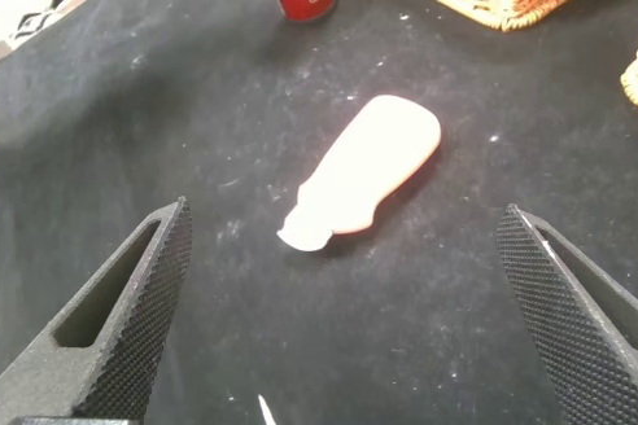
How long does the pink bottle at x=375, y=162 measure from end to end?
=> 11.9 centimetres
What depth would a depth sensor at the camera report for the pink bottle at x=375, y=162?
=> 25.8 centimetres
